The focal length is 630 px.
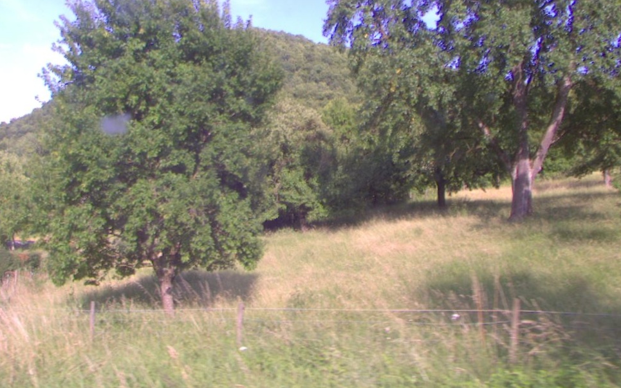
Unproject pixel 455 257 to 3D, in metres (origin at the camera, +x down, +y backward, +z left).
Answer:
(1.83, -19.17, -4.33)

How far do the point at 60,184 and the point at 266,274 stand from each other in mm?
12539

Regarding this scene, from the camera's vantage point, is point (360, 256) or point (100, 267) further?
point (360, 256)

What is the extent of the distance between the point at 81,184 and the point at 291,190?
873 inches

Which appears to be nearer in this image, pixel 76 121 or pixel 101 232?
pixel 76 121

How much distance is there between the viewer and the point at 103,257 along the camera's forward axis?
51.6 feet

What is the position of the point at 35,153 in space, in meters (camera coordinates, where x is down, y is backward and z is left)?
(-0.98, -15.45, 6.84)

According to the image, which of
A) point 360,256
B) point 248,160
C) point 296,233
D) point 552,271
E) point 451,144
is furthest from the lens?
point 296,233

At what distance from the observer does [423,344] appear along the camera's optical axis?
8689 mm

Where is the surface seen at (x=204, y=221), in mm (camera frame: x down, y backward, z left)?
(547, -12764, 2172)

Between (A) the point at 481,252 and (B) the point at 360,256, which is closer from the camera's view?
(A) the point at 481,252

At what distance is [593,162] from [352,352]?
35.5 metres

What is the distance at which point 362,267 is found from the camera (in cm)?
2126

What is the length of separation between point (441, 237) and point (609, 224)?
624cm

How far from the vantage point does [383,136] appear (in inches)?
1017

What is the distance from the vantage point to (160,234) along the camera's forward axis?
1549cm

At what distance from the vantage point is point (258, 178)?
1650cm

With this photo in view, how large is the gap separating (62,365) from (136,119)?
8665 millimetres

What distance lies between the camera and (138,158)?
1300cm

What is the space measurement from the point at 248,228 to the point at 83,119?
3.99 meters

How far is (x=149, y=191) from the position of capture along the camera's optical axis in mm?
12668

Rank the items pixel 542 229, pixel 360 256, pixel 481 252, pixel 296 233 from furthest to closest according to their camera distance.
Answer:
pixel 296 233 > pixel 360 256 > pixel 542 229 > pixel 481 252

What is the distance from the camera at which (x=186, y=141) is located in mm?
13885
